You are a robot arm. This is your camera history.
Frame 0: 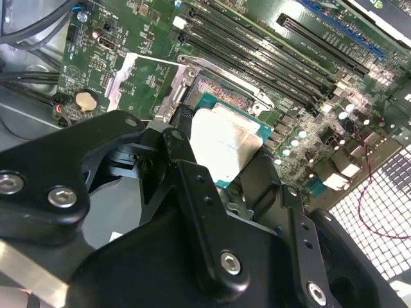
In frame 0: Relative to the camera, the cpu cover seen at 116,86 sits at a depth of 193 millimeters.
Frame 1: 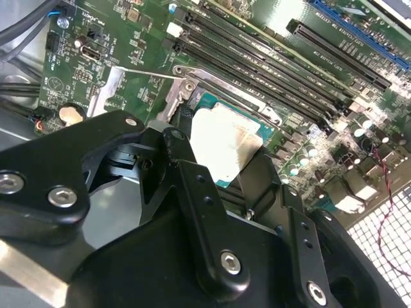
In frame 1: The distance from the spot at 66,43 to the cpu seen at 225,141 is 145 millimeters.
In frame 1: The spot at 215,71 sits 197 millimeters from the camera.
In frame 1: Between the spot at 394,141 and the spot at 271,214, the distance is 184 millimeters.
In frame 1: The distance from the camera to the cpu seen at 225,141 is 143 millimeters.
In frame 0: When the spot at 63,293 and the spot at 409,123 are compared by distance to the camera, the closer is the spot at 63,293.
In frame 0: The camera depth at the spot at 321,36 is 211 millimeters.
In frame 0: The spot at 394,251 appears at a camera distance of 203 millimeters.
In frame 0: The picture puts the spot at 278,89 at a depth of 239 millimeters.
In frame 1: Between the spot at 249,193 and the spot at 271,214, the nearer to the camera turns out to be the spot at 271,214.
